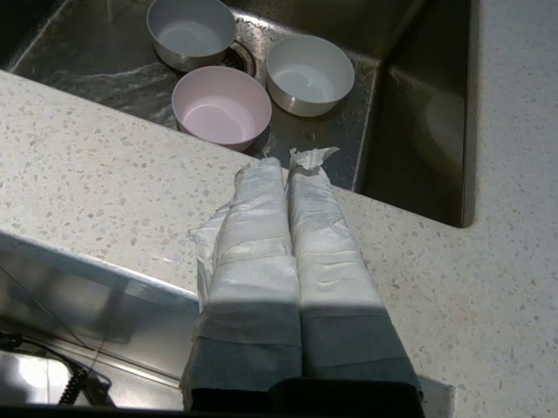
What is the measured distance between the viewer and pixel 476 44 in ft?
1.255

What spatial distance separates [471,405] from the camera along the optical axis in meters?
0.231

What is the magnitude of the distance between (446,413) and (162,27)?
1.852 ft

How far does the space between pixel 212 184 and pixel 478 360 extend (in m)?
0.179

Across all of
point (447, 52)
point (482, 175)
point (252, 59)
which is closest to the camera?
point (482, 175)

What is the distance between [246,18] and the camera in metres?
0.629

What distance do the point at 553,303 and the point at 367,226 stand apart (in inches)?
4.77

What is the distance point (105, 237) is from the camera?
0.222m

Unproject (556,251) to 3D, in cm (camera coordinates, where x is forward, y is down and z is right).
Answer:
(28.9, 2.8, 17.9)

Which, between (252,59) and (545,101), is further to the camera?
(252,59)

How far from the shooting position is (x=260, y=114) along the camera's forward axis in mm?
545

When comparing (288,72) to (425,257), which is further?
(288,72)

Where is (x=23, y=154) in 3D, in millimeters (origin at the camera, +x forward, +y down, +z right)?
(231, -32, -148)

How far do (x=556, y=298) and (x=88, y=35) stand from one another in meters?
0.605

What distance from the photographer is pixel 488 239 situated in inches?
11.11

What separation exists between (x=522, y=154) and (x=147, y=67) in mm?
459

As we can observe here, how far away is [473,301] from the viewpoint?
0.259 metres

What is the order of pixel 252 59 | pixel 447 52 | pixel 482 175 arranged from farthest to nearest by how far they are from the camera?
pixel 252 59, pixel 447 52, pixel 482 175

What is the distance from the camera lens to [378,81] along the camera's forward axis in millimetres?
629

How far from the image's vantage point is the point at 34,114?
0.244m

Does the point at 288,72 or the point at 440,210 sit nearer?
the point at 440,210

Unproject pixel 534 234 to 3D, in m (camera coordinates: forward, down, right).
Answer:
(0.292, 0.017, 0.167)

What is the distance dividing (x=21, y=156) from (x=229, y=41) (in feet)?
1.358
